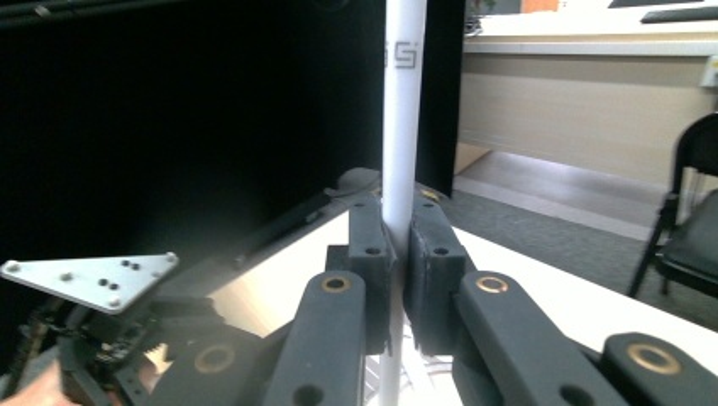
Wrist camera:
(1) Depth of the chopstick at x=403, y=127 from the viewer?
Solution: 0.081 meters
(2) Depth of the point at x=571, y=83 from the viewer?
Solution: 1.333 meters
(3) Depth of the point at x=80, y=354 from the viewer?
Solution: 0.236 meters
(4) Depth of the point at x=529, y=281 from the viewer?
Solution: 0.454 meters
